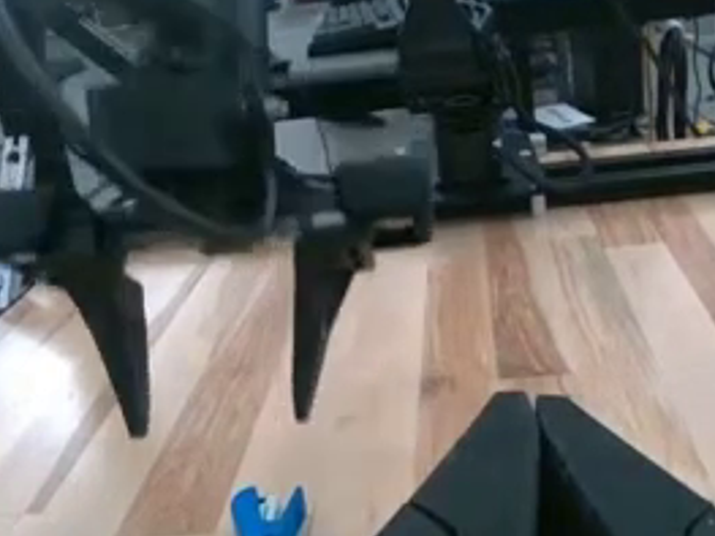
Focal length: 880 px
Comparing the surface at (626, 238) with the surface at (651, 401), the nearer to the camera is the surface at (651, 401).
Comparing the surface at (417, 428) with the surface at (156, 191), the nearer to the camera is the surface at (156, 191).
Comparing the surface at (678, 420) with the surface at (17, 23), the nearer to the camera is the surface at (17, 23).
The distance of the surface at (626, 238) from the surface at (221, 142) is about 40.8 centimeters.
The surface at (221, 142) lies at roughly 32.9 centimeters from the camera.
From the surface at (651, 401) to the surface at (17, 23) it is 32.7 centimeters.
